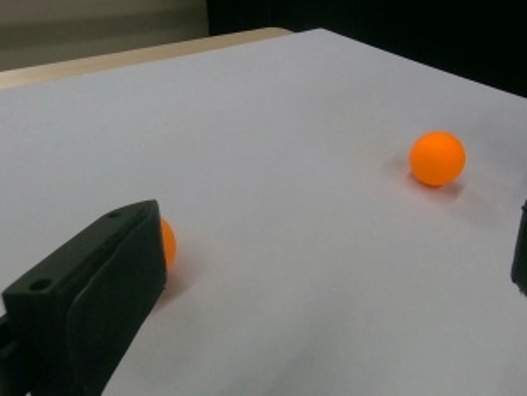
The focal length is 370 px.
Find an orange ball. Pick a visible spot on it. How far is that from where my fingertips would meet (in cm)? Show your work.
Where the fingertips would meet: at (332, 215), depth ≈ 11.4 cm
Orange ball: at (438, 150), depth ≈ 26.4 cm
Ahead = object depth − fingertip depth = 26.4 − 11.4 = 15.0 cm
Right of the fingertips ≈ 8.8 cm
Down from the fingertips ≈ -3.6 cm
Total distance = √(ahead² + right² + down²) = √(15.0² + 8.8² + (-3.6)²) = 17.8 cm
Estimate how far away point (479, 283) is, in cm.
21.4
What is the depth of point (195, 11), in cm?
163.3
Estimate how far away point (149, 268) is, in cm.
8.1
